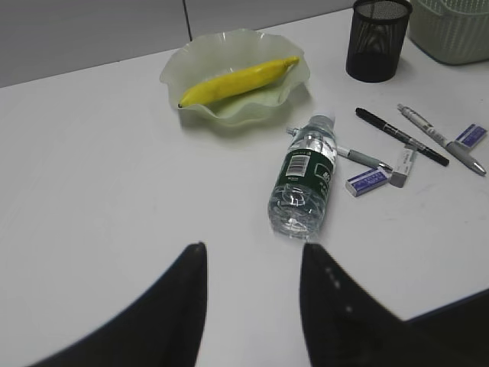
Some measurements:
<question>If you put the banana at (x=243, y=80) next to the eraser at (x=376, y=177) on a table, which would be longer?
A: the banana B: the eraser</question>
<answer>A: the banana</answer>
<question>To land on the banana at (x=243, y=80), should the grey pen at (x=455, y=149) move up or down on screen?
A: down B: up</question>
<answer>B: up</answer>
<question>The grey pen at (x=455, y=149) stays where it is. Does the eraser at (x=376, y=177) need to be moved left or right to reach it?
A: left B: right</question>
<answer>B: right</answer>
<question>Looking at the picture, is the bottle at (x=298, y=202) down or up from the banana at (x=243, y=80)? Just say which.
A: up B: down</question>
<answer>B: down</answer>
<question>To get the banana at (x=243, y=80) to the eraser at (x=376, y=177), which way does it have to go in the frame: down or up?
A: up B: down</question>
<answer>B: down</answer>
